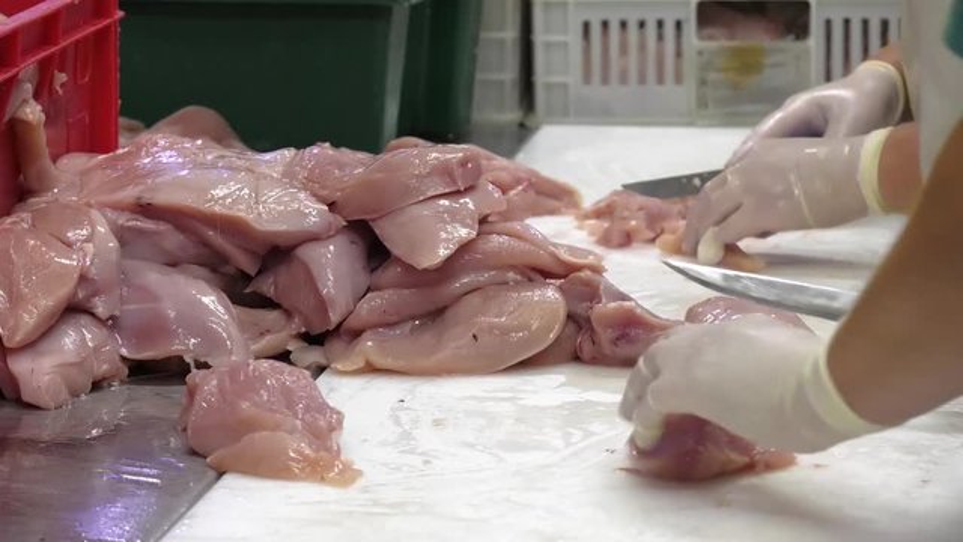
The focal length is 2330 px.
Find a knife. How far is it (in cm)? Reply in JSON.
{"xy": [771, 289], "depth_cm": 170.5}
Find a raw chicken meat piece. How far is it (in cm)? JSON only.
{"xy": [211, 193], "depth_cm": 163.6}
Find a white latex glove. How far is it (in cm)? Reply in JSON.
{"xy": [744, 384], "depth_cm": 133.6}
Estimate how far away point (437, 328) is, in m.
1.62
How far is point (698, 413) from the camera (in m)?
1.37
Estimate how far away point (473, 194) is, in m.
1.66
